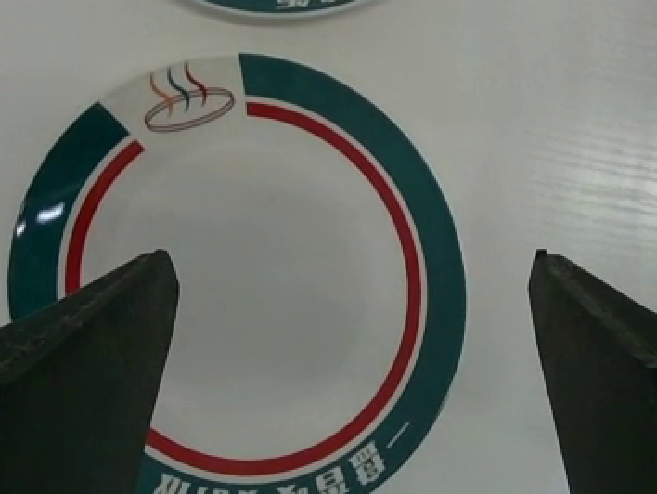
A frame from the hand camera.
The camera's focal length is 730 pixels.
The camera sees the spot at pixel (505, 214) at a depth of 30.0 cm.
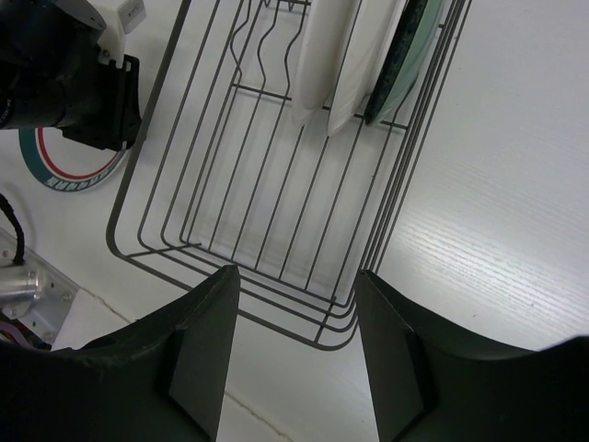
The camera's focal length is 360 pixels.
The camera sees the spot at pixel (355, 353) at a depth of 37.8 cm.
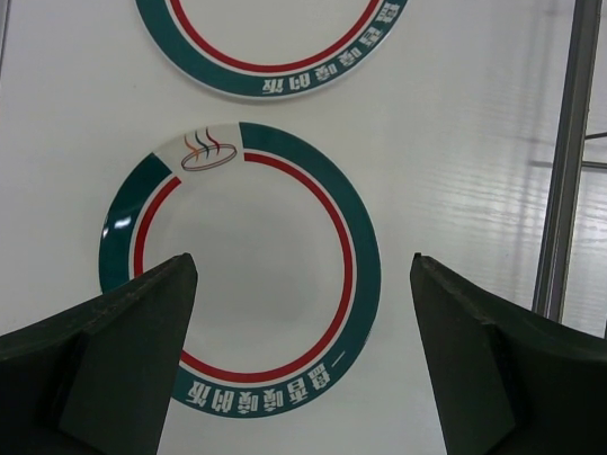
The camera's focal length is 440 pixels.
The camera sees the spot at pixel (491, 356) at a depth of 8.0 cm.
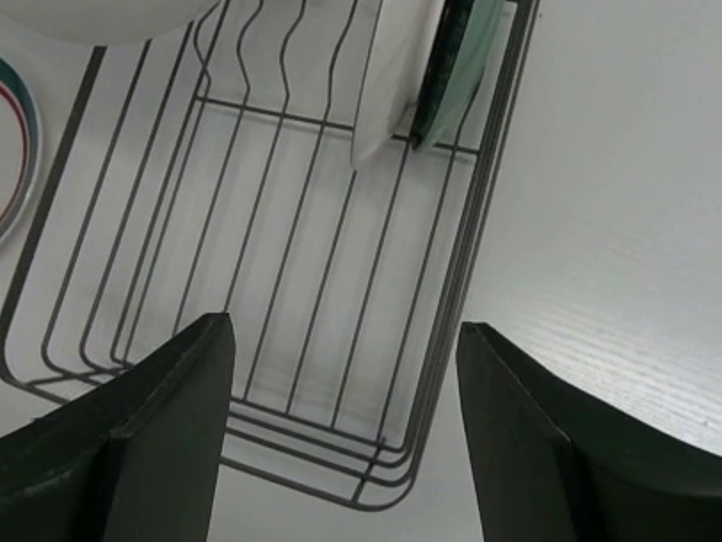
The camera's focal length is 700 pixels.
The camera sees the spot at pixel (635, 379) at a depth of 41.8 cm.
